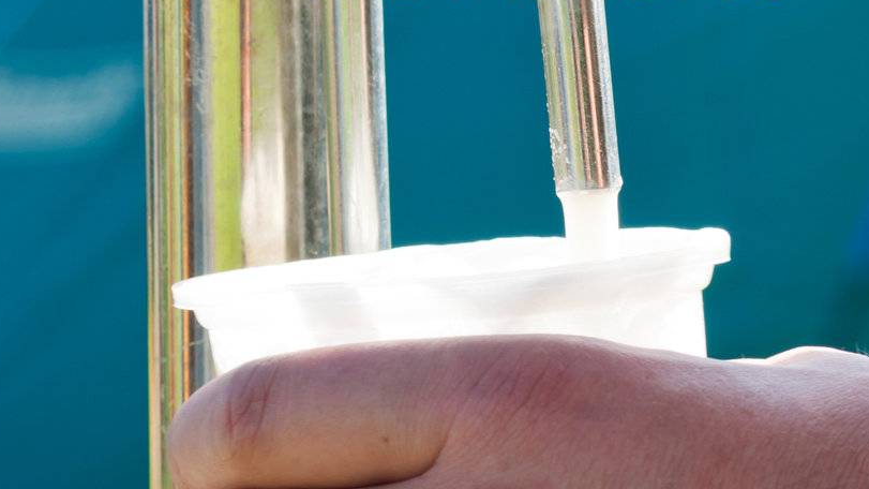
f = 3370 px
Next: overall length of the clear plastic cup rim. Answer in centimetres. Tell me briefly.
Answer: Estimated 9.5 centimeters.
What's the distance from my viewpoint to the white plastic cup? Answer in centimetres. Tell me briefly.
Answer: About 55.8 centimeters from the camera.
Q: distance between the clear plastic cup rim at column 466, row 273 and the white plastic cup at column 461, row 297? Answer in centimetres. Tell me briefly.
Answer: roughly 0.5 centimeters
